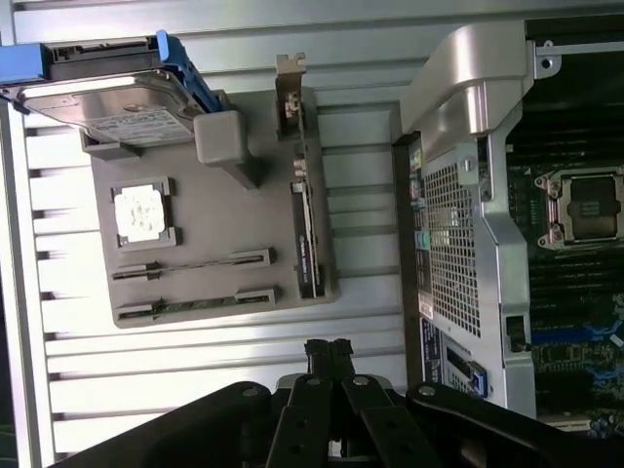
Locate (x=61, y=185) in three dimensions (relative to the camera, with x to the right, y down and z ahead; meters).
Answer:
(-0.240, -0.051, 0.366)

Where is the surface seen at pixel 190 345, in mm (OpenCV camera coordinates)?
(-117, 104, 371)

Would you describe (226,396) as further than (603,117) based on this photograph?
No

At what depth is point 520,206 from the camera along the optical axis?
0.35 meters

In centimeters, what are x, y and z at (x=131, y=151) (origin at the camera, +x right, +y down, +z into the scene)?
(-16.1, -7.8, 34.1)

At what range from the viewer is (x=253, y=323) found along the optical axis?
37.1cm

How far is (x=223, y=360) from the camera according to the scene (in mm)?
372

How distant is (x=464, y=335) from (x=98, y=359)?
0.34 metres

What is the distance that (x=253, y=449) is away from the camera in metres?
0.10

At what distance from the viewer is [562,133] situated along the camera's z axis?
0.35m

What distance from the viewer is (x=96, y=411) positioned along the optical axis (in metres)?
0.37

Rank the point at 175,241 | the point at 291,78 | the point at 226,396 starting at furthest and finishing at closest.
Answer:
the point at 175,241 > the point at 291,78 > the point at 226,396

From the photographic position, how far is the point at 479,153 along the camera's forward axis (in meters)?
0.22

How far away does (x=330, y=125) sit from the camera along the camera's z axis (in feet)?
1.21

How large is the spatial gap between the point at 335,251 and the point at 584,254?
0.23 metres

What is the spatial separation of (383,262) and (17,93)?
0.30 meters

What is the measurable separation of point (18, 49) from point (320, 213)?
0.24 meters

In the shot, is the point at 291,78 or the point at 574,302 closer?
the point at 291,78

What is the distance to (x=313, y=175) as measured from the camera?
365mm

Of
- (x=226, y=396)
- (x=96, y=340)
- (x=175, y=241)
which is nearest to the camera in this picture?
(x=226, y=396)

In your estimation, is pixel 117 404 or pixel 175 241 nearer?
pixel 175 241

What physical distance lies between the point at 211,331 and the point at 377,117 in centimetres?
26.2

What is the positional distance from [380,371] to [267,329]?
117mm
